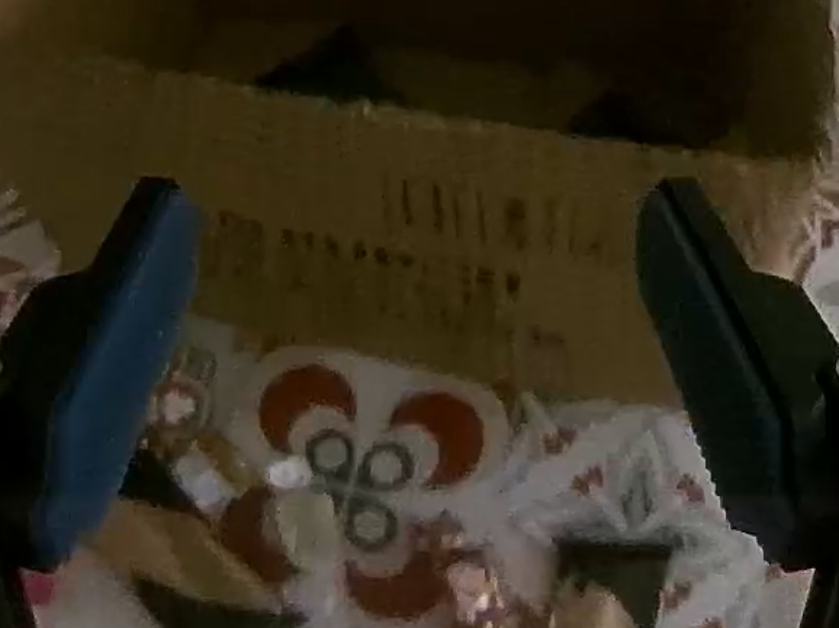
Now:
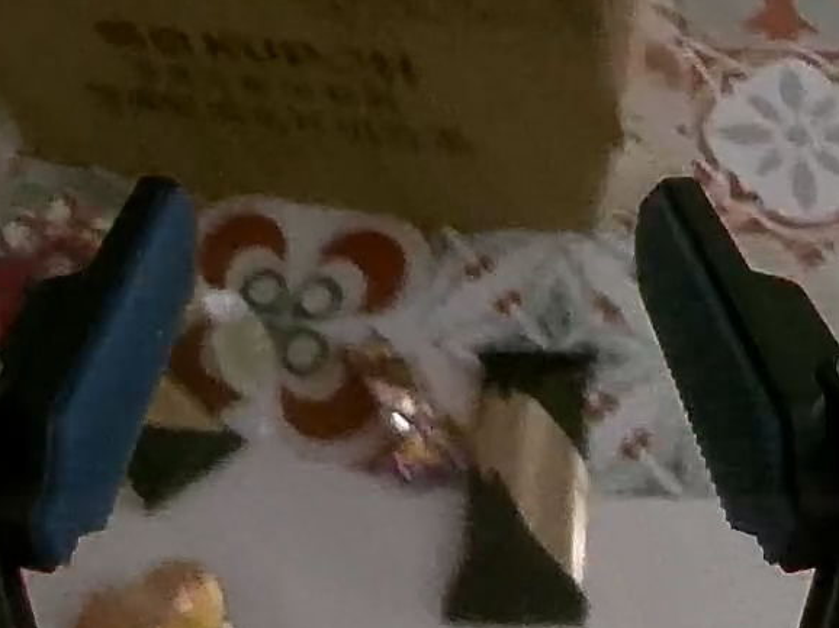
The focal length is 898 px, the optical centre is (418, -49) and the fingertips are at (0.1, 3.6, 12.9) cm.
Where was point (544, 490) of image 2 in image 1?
out of view
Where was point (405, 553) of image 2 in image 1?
out of view
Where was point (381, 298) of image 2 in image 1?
[454, 470]
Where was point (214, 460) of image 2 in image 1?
out of view
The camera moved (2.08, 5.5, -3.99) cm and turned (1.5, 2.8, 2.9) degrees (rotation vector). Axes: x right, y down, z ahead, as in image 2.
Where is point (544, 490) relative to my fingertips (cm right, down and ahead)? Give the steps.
In image 1: out of view, so can't triangulate
Estimated depth ≈ 22.3 cm
Right of the camera ≈ 3.7 cm
Down from the camera ≈ 15.5 cm
From the fingertips = (right, down, depth) - fingertips = (3.7, 15.5, 22.3) - (0.1, 3.6, 12.9) = (3.6, 11.9, 9.4) cm
Is that point where the fingertips would close? no
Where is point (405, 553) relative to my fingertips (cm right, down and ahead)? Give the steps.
In image 1: out of view, so can't triangulate
Estimated depth ≈ 21.9 cm
Right of the camera ≈ -0.4 cm
Down from the camera ≈ 17.6 cm
From the fingertips = (right, down, depth) - fingertips = (-0.4, 17.6, 21.9) - (0.1, 3.6, 12.9) = (-0.5, 14.0, 9.0) cm
Is that point where the fingertips would close? no
